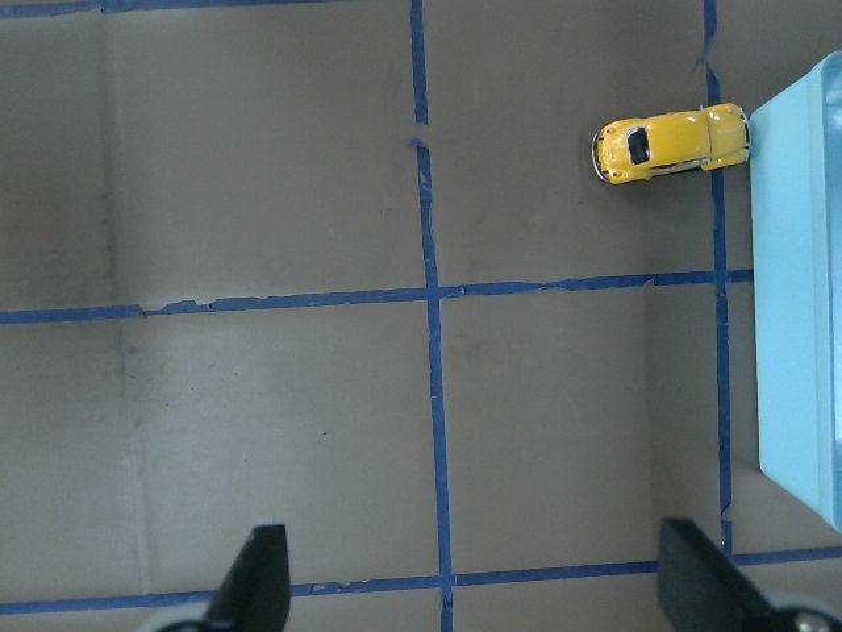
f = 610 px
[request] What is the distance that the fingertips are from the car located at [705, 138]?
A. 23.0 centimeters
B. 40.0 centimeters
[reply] B. 40.0 centimeters
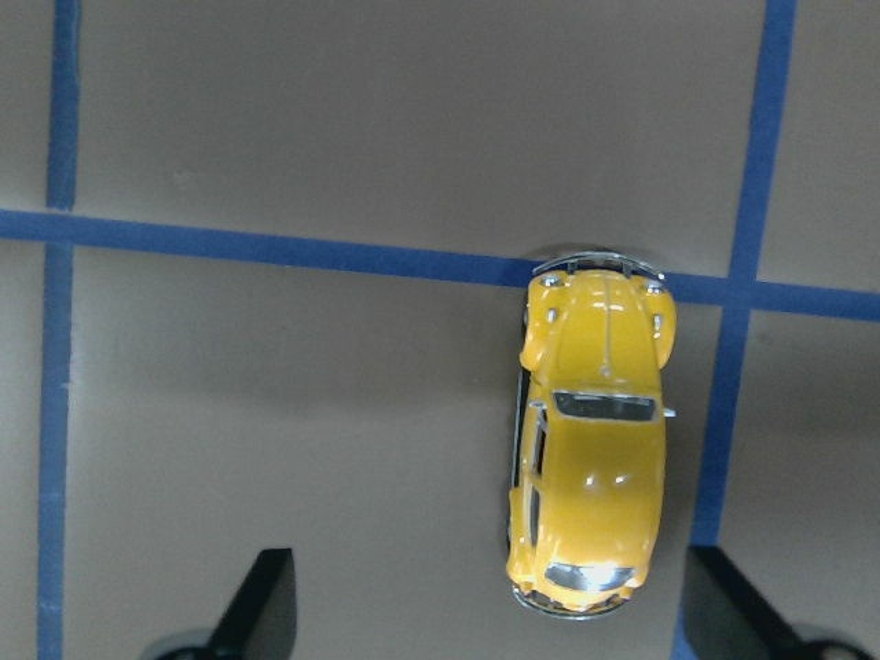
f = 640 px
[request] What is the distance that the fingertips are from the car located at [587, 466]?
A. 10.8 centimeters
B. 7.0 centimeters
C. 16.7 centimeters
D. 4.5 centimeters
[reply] D. 4.5 centimeters
